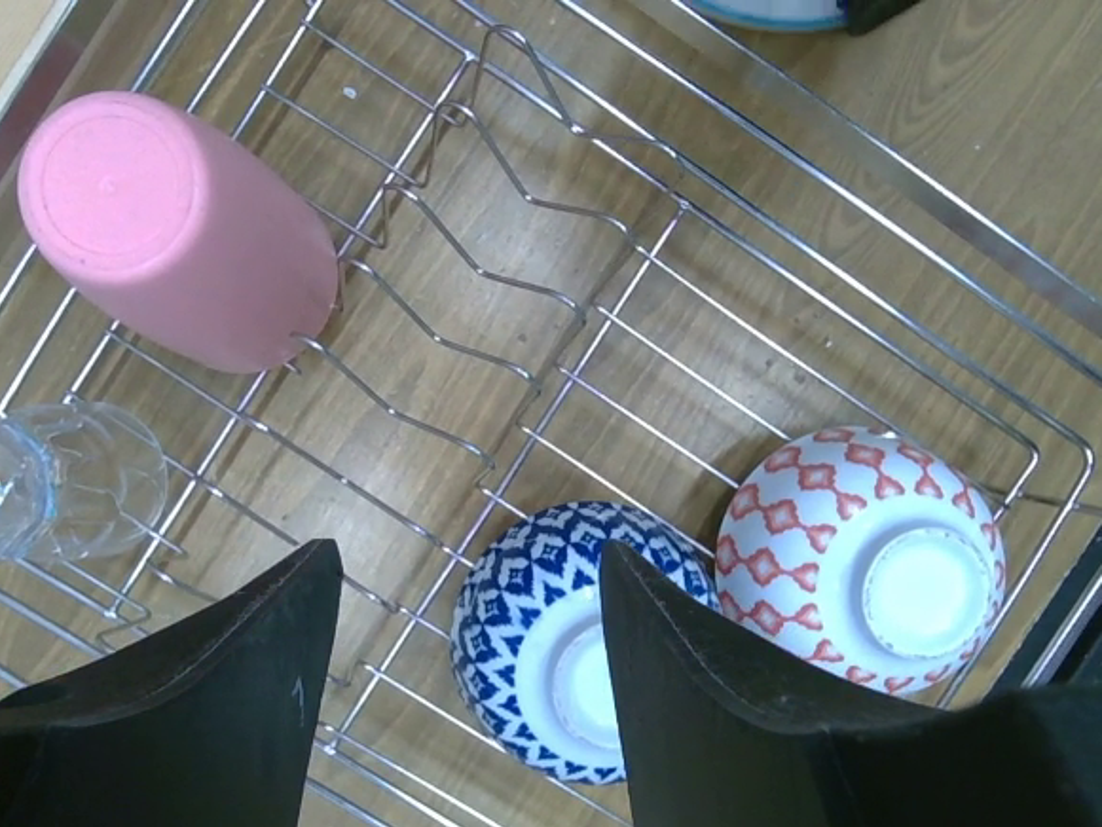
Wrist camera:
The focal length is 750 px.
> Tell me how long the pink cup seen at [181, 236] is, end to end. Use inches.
4.6 inches
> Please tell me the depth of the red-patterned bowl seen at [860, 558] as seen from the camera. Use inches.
10.6 inches
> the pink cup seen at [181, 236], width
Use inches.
2.5 inches
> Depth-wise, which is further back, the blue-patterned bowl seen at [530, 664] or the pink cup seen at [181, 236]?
the blue-patterned bowl
